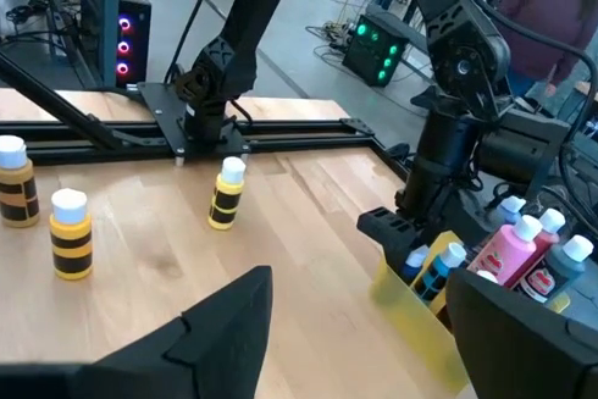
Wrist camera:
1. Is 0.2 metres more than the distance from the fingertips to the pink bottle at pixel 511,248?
No
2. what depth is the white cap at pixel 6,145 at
0.376 metres
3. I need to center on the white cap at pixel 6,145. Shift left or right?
Left
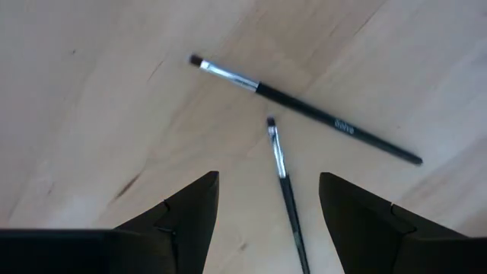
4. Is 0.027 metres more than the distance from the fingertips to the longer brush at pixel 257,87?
No
